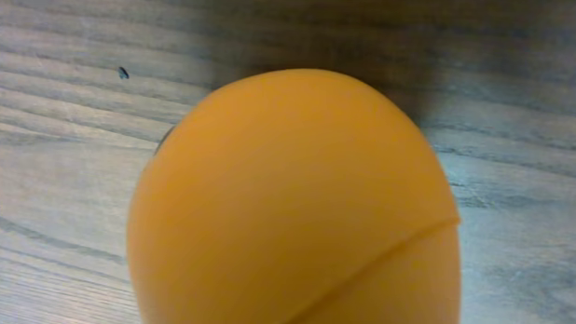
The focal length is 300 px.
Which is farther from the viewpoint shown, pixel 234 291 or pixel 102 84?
pixel 102 84

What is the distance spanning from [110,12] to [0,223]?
0.14m

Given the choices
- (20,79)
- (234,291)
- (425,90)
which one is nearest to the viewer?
(234,291)

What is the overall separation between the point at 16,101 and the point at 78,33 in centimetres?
4.1

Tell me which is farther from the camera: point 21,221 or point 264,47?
point 21,221

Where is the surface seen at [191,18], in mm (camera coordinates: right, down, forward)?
(-23, -34, 72)

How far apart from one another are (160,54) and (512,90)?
85mm

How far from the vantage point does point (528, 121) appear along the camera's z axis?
0.231 ft

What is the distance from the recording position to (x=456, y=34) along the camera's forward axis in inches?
2.48

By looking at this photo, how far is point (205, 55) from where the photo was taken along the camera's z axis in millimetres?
77

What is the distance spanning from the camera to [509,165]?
0.08m

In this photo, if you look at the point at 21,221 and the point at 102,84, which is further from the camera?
the point at 21,221

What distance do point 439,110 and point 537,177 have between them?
0.109 feet

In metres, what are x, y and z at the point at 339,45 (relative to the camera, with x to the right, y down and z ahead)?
(0.012, -0.027, 0.069)

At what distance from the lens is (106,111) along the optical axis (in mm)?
93

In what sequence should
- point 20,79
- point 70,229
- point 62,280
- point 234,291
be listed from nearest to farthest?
1. point 234,291
2. point 20,79
3. point 70,229
4. point 62,280

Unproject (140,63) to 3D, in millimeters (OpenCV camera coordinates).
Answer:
(-40, -27, 82)

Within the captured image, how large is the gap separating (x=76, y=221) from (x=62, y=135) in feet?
0.16

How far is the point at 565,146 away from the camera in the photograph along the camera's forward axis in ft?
0.24

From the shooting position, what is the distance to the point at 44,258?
0.519 ft

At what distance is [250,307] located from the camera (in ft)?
0.16

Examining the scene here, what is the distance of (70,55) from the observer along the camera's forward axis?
8.4 cm
